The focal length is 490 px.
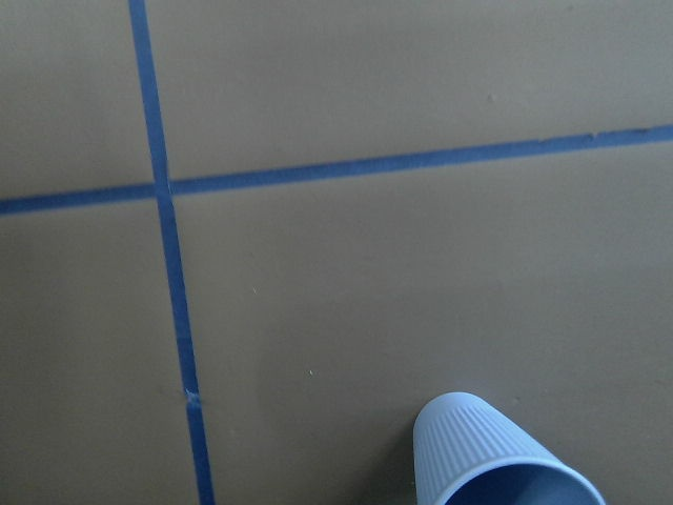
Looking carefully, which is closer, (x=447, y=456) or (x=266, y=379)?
(x=447, y=456)

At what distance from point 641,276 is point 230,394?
27.0 cm

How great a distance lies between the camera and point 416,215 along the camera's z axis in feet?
0.990

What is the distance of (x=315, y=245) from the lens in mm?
302

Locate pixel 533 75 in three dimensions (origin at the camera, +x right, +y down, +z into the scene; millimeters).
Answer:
(119, -109, 295)

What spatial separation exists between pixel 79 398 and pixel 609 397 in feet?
1.108

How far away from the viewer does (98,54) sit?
290 mm

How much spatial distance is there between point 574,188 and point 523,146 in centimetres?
4.2

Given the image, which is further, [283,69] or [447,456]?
[283,69]

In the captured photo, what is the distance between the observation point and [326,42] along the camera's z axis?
29.2cm

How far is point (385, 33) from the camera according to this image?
292 mm

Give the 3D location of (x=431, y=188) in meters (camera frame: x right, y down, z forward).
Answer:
(0.058, -0.041, 0.300)

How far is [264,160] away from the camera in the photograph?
297 millimetres

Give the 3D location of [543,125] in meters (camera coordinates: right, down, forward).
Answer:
(0.126, -0.079, 0.298)

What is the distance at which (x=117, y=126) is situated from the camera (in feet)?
0.964

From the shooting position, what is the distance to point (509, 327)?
12.16 inches

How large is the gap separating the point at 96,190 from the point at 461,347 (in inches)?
9.66

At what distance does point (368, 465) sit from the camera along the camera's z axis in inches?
12.41

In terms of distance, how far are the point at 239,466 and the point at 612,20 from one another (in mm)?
360

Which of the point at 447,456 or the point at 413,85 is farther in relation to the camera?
the point at 413,85

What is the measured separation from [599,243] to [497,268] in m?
0.066
